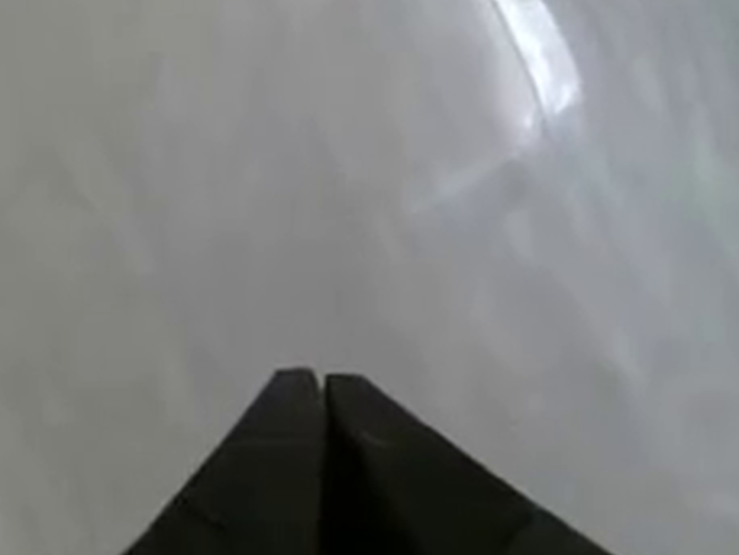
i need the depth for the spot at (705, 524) Around 0.190 meters.
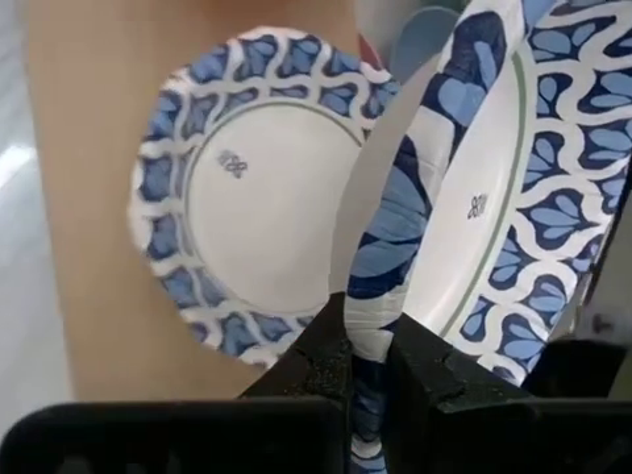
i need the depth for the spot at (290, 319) Around 0.243 meters.
